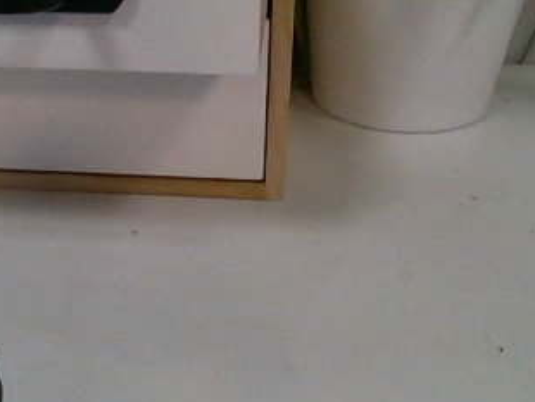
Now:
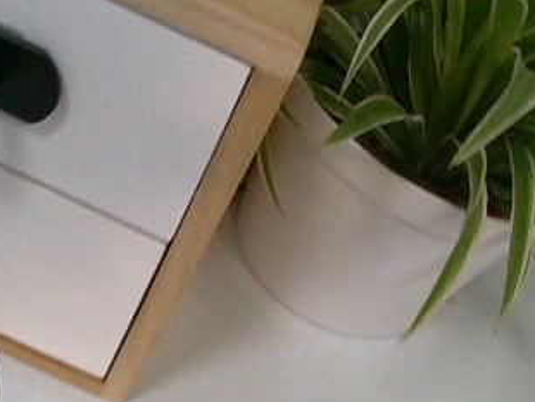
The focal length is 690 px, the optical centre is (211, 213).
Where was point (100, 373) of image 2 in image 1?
[259, 175]
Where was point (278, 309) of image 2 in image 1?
[371, 136]
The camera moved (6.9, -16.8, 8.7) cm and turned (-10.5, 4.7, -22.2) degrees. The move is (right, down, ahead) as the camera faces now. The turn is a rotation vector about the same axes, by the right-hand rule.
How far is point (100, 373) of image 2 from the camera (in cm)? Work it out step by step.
Same point in image 1: (259, 175)
Lens distortion: small
Without the rotation = (259, 175) rotated by (10.5, -4.7, 22.2) degrees = (240, 60)
Disparity in y = 60 - 373 = -313 px
Pixels from centre = 60 - 213 = -153 px
Depth = (focal length × move down - pixels from centre × move ahead) / disparity = (690 × (-16.8) - (-153) × 8.7) / (-313) = (-11592 - (-1331.1)) / (-313) = -10260.9 / (-313) = 32.8 cm
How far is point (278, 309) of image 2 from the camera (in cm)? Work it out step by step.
Same point in image 1: (371, 136)
Lens distortion: small
Without the rotation = (371, 136) rotated by (10.5, -4.7, 22.2) degrees = (359, 67)
Disparity in y = 67 - 309 = -242 px
Pixels from centre = 67 - 213 = -146 px
Depth = (focal length × move down - pixels from centre × move ahead) / disparity = (690 × (-16.8) - (-146) × 8.7) / (-242) = (-11592 - (-1270.2)) / (-242) = -10321.8 / (-242) = 42.7 cm
